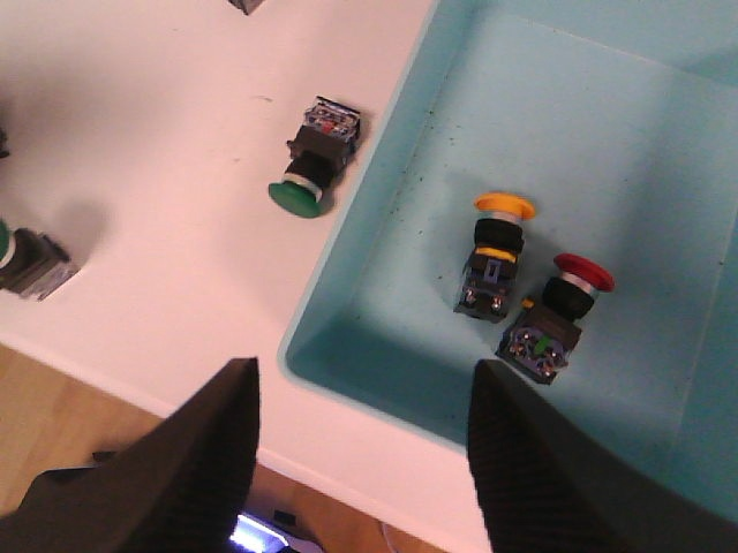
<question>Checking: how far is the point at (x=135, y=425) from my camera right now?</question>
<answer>109.7 cm</answer>
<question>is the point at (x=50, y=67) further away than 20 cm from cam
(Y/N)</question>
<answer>Y</answer>
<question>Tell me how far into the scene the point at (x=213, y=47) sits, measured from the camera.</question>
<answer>42.5 cm</answer>
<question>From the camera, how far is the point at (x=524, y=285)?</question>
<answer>37.5 cm</answer>
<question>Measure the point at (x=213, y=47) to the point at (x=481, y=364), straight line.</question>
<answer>38.6 cm</answer>
